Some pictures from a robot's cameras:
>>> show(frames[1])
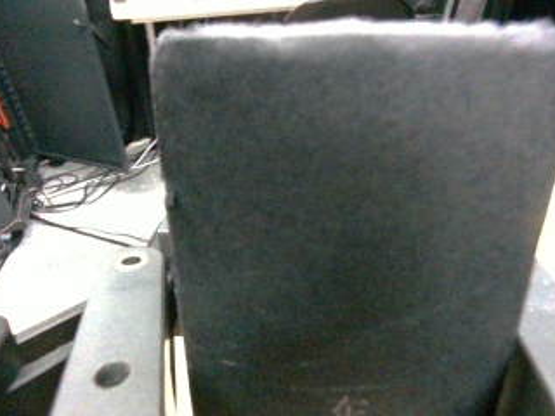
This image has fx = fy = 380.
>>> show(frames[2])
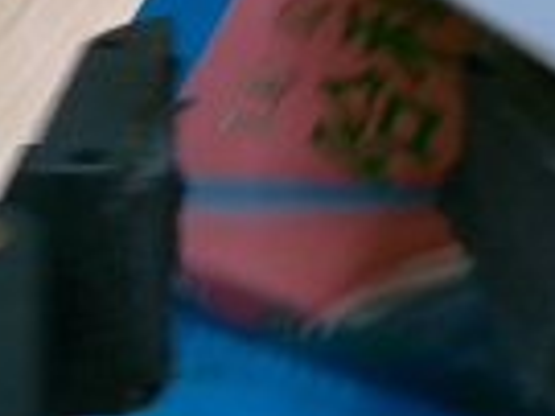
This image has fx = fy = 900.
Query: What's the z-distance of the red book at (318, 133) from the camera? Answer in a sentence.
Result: The estimated depth of the red book at (318, 133) from the camera is 0.16 meters.
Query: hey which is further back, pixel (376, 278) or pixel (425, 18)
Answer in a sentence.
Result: Depth comparison of pixel (376, 278) and pixel (425, 18): the farther is pixel (425, 18).
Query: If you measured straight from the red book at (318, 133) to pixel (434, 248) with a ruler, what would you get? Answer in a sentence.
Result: From the red book at (318, 133) to pixel (434, 248) it is 0.03 meters.
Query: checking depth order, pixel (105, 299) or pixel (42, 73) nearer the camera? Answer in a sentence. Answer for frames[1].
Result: Of pixel (42, 73) and pixel (105, 299), the one nearer the lens is pixel (105, 299).
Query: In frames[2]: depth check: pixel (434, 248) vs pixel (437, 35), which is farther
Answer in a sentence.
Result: Comparing how far pixel (434, 248) and pixel (437, 35) are from the camera, the farther is pixel (437, 35).
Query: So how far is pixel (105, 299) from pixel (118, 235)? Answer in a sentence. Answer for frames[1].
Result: distance from pixel (105, 299) to pixel (118, 235) is roughly 1.41 meters
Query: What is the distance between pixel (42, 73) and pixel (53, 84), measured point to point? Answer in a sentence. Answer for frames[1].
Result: The 3D distance between pixel (42, 73) and pixel (53, 84) comes to 0.05 meters.
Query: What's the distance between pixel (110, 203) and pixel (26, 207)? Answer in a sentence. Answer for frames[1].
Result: The straight-line distance between pixel (110, 203) and pixel (26, 207) is 0.29 meters.
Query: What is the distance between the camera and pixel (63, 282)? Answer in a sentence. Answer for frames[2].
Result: The camera is separated from pixel (63, 282) by 0.08 meters.
